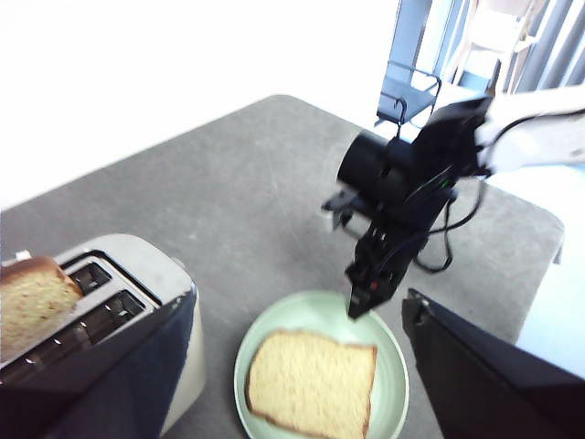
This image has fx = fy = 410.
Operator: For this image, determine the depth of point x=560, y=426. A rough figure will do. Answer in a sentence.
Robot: The distance between the lens and point x=560, y=426 is 7 centimeters.
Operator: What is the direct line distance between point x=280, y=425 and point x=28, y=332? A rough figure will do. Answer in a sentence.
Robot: The Euclidean distance from point x=280, y=425 to point x=28, y=332 measures 28 centimeters.
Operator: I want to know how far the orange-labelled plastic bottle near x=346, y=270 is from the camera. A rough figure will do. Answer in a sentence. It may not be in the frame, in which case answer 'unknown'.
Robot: unknown
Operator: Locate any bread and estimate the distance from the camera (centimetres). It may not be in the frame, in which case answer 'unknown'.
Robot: x=312, y=382, 51 centimeters
